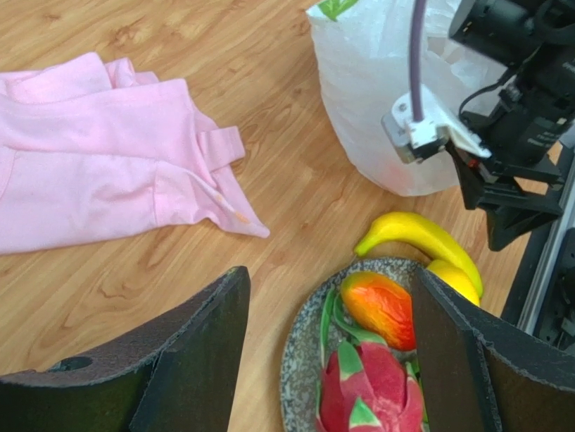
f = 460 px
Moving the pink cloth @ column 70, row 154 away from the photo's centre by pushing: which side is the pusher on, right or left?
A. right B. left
A.
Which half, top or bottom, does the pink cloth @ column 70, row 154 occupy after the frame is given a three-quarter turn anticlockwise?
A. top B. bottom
A.
